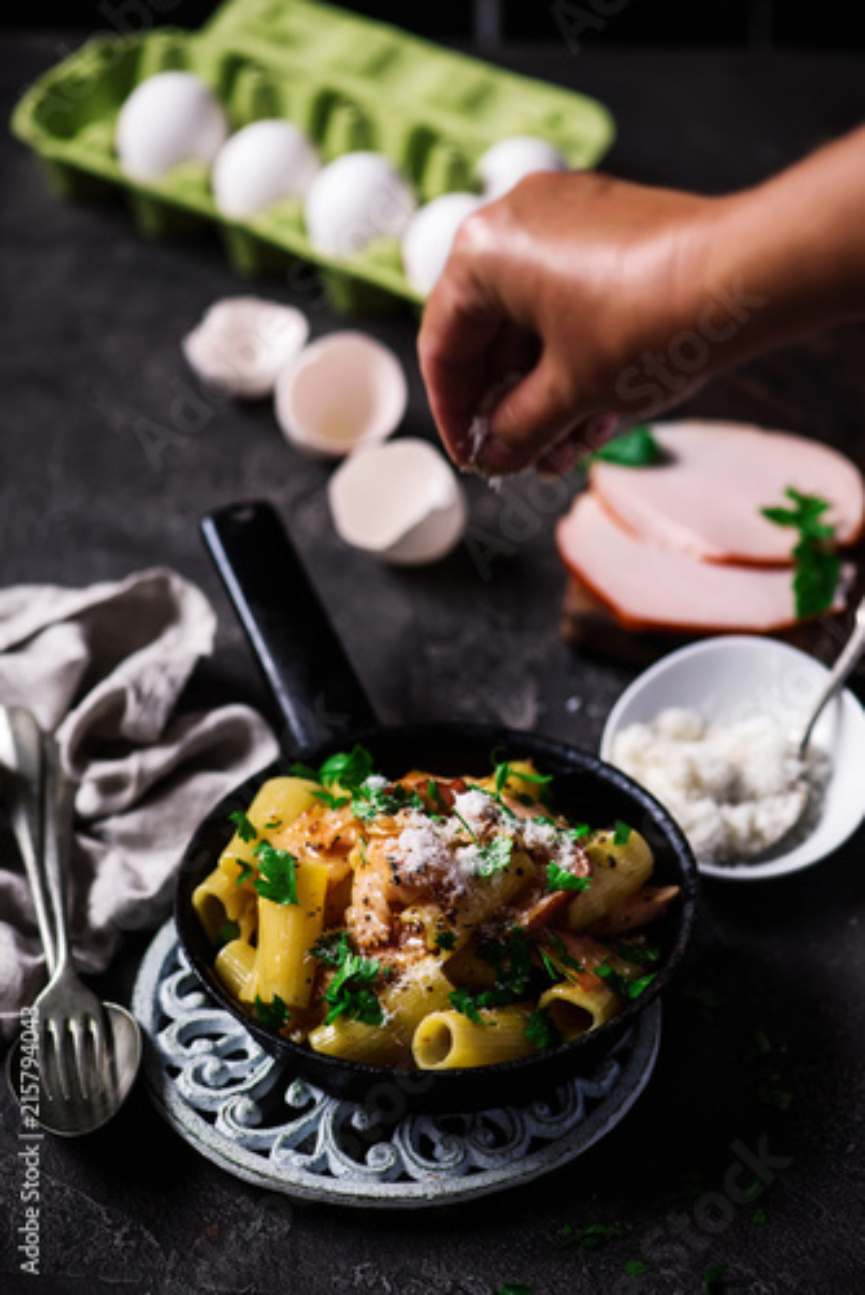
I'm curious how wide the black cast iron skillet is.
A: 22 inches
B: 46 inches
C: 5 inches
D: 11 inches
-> C
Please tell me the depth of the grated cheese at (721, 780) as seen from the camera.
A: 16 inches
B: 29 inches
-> B
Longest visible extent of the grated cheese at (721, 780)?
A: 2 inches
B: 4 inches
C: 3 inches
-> C
